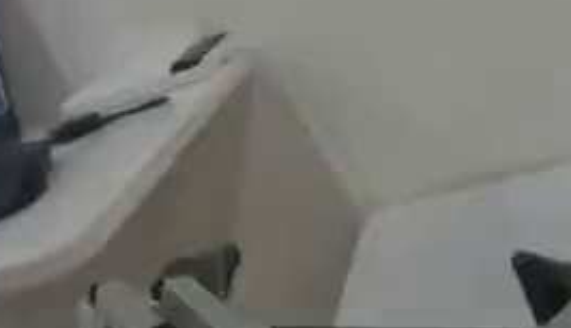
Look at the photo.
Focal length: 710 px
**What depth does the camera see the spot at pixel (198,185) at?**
Roughly 31.5in

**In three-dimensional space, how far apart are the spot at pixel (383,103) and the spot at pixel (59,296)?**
Roughly 18.6in

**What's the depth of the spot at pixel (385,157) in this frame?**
Roughly 28.7in

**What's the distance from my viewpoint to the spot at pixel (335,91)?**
Roughly 27.9in

